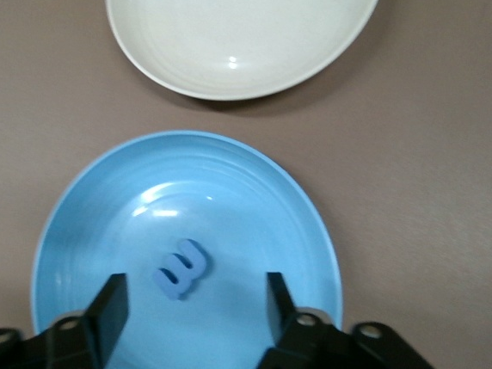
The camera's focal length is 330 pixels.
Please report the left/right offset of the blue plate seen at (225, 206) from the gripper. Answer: It's 0.6 inches to the right.
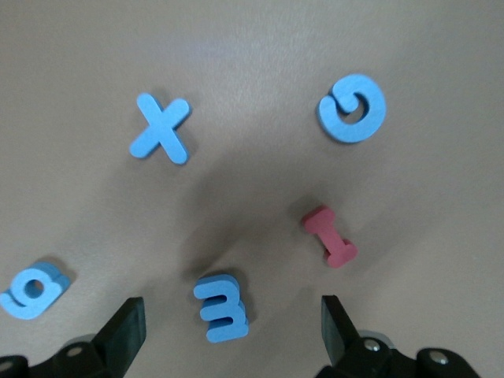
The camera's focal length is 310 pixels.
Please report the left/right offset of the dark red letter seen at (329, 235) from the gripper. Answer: It's 2.0 inches to the right.
